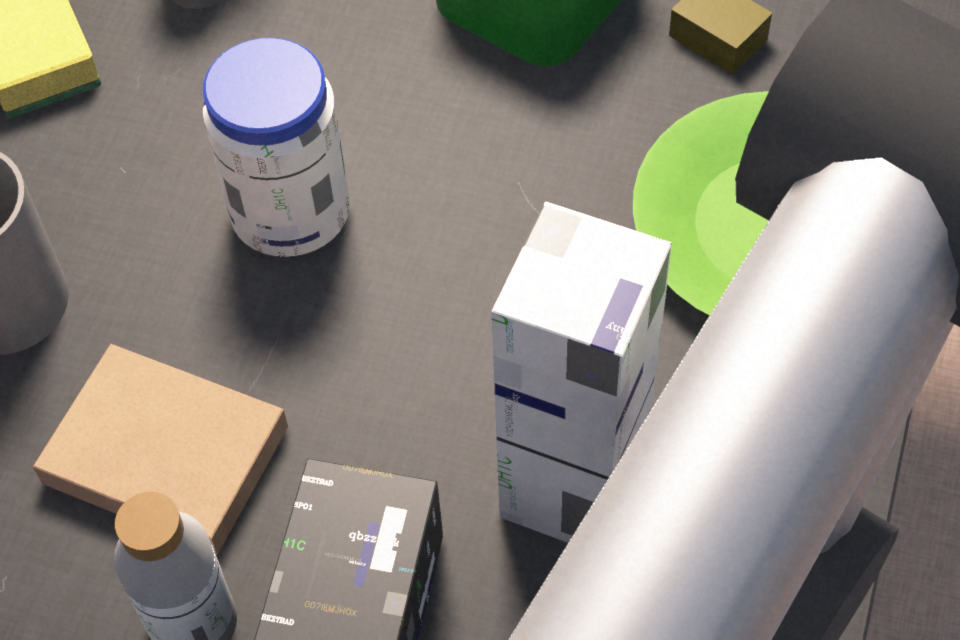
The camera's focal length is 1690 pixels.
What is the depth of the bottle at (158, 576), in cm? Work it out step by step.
True size ≈ 4.6 cm
Endpoints: (125, 590), (215, 554)
Size in pixels = sqrt((215 - 125)^2 + (590 - 554)^2) = 97 px
Distance = focal length * true size / size in pixels = 1690 * 4.6 / 97 = 80.1 cm
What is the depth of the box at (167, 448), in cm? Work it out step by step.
True size ≈ 11.3 cm
Endpoints: (70, 409), (255, 483)
Size in pixels = sqrt((255 - 70)^2 + (483 - 409)^2) = 199 px
Distance = focal length * true size / size in pixels = 1690 * 11.3 / 199 = 96.0 cm
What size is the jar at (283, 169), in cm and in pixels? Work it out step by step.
True size ≈ 13.4 cm
Endpoints: (251, 40), (305, 253)
Size in pixels = sqrt((305 - 251)^2 + (253 - 40)^2) = 220 px
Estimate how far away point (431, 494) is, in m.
0.857
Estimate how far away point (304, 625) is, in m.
0.822
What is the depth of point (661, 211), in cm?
101.2
